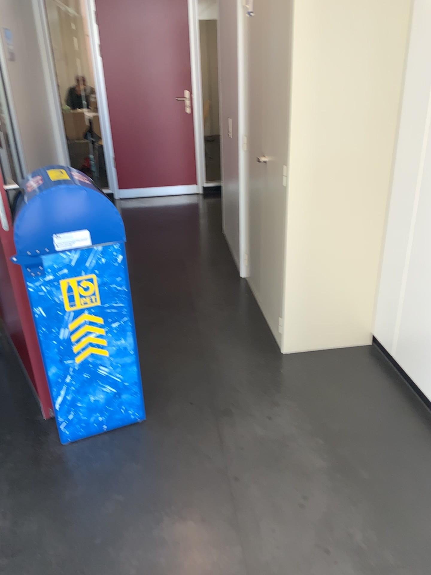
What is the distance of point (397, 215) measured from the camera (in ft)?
7.23

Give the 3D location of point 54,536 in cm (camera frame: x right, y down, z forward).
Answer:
(-56, 86, 163)

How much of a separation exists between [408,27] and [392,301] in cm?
119

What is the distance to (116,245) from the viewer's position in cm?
177

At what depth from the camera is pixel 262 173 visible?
2.64m

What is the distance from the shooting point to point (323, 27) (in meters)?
1.94

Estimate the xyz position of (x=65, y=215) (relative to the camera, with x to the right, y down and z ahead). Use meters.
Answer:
(-0.53, -0.24, 1.66)

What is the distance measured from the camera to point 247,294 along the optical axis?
324 cm

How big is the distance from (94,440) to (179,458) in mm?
389

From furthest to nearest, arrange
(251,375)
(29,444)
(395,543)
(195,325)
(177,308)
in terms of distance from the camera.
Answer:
(177,308) > (195,325) > (251,375) > (29,444) > (395,543)

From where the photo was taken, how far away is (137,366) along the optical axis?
2293 millimetres

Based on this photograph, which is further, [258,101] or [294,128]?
[258,101]

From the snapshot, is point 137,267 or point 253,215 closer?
point 253,215

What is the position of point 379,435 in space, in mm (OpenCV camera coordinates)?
(688, 632, 2012)

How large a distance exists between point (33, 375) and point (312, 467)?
1.28 metres

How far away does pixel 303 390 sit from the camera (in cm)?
230

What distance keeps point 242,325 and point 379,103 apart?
55.6 inches

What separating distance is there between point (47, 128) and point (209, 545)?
12.7 ft

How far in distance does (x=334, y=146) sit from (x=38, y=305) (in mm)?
1433

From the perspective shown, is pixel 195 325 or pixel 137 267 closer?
pixel 195 325

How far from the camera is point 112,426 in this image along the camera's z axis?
6.86 ft

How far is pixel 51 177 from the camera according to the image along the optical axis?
5.69 feet

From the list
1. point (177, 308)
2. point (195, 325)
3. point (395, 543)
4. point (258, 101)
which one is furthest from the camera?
point (177, 308)
